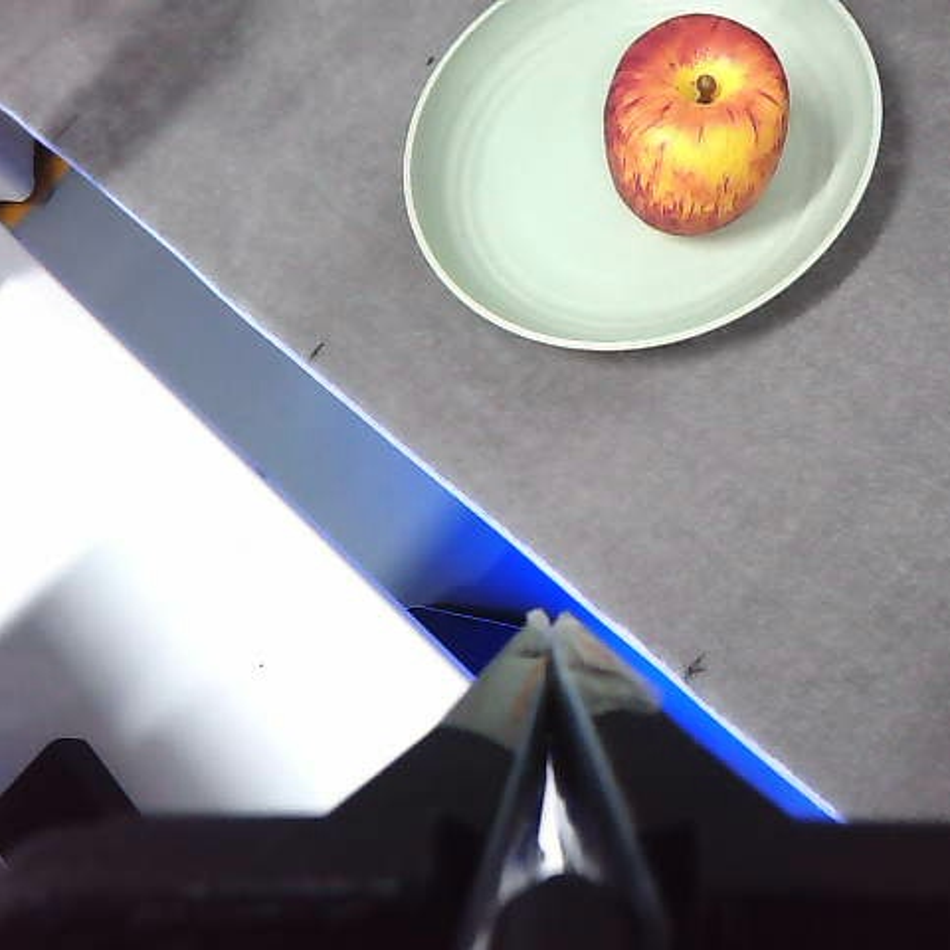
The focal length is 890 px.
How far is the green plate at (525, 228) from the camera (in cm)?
38.3
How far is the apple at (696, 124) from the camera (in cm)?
32.8
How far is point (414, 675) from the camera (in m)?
0.351
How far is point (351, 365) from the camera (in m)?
0.404
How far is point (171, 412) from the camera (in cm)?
41.5
